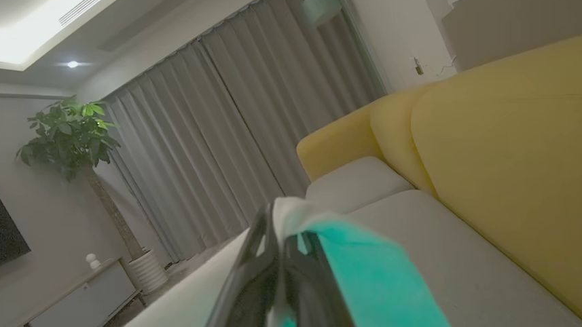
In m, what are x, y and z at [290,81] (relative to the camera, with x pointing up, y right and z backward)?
(0.828, -0.009, -3.471)

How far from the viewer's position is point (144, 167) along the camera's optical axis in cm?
378.1

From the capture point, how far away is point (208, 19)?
3.433 meters

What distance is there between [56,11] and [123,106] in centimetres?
111.1

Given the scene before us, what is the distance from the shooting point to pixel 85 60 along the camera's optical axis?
346.4 cm

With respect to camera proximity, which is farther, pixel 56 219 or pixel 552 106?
pixel 56 219

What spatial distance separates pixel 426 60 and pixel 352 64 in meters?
1.676

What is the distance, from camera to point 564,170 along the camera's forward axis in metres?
0.435

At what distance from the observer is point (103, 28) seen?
10.316ft

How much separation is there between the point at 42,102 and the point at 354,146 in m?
3.112

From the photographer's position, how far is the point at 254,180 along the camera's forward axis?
364.7 cm

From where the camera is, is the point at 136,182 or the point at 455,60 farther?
the point at 136,182

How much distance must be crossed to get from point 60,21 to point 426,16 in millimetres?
2964

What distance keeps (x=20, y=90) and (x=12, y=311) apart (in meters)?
2.089

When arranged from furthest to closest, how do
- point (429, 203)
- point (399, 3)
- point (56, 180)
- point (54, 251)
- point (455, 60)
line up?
point (56, 180) → point (54, 251) → point (399, 3) → point (455, 60) → point (429, 203)

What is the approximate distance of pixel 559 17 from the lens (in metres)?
0.768

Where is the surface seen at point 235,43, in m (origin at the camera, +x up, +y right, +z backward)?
(1.222, -0.564, -3.488)

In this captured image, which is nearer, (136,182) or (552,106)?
(552,106)

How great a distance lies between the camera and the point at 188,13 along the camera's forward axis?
3.449m

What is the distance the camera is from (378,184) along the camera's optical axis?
153.6cm

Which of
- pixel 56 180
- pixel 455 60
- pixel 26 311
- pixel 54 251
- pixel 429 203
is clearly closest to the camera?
pixel 429 203

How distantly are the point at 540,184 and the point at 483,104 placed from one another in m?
0.198

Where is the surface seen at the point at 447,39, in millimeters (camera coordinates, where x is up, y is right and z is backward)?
(497, 631, -1396)
